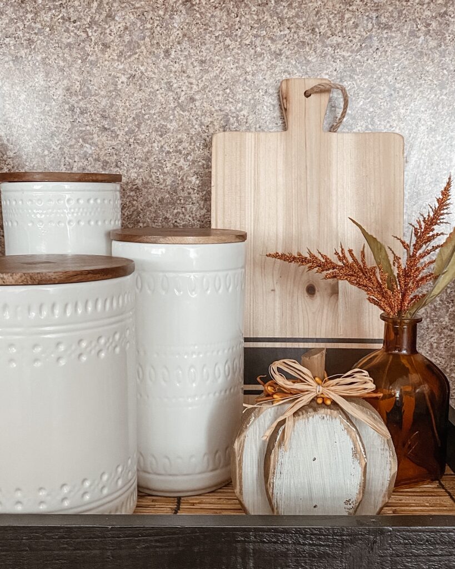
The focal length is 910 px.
Tell me the width of the wooden cutting board at [307, 215] in the real world. Answer: 198 millimeters.
Which sits further from the lens, the round white canister at [186, 353] or the wooden cutting board at [307, 215]? Answer: The wooden cutting board.
Can I get the width of the wooden pumpkin decor at [313, 444]? Answer: 128 millimeters.
